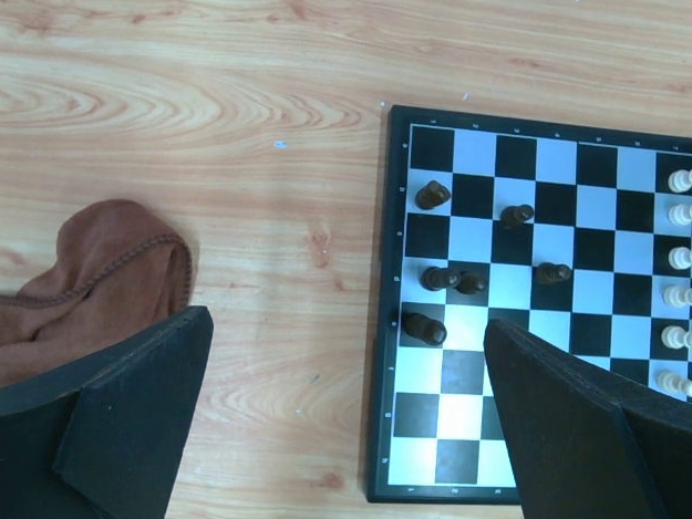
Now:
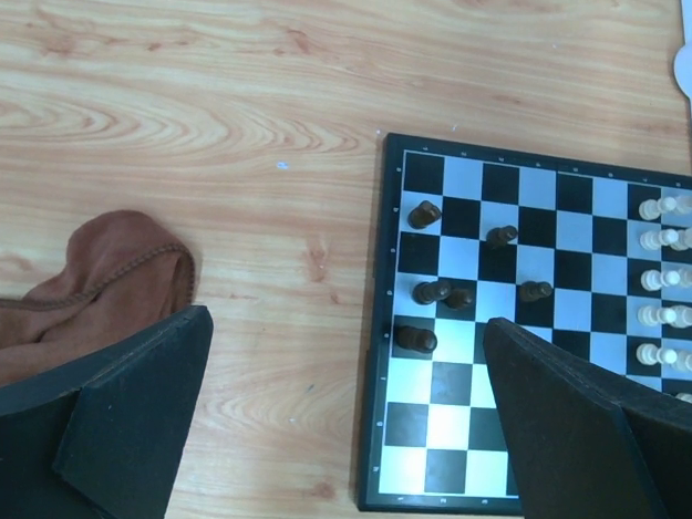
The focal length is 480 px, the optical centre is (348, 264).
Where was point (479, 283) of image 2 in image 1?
[493, 266]
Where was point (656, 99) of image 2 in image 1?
[691, 55]
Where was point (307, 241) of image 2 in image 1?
[308, 225]
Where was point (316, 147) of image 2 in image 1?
[315, 123]
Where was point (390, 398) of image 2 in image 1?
[398, 389]
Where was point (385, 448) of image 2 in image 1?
[394, 439]
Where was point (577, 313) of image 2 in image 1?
[598, 295]
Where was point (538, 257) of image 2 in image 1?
[556, 236]
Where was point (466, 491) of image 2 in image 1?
[479, 481]
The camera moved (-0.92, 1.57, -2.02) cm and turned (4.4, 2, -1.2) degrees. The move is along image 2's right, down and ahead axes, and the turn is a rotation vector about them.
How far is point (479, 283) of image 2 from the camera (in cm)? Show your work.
In image 1: (493, 266)
Lens distortion: small
Without the rotation = (493, 266) rotated by (-4.4, -2, 1.2) degrees = (475, 306)
Disparity in y = 306 - 283 = 23 px
Pixels from centre = 306 - 264 = 42 px
Depth = (focal length × move down - pixels from centre × move ahead) / disparity = (480 × 1.57 - 42 × (-2.02)) / 23 = (753.6 - (-84.84)) / 23 = 838.44 / 23 = 36.5 cm
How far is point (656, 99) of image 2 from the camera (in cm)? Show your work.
In image 1: (691, 55)
Lens distortion: small
Without the rotation = (691, 55) rotated by (-4.4, -2, 1.2) degrees = (661, 108)
Disparity in y = 108 - 99 = 9 px, too small to triangulate
Depth by eye ≈ 42.7 cm
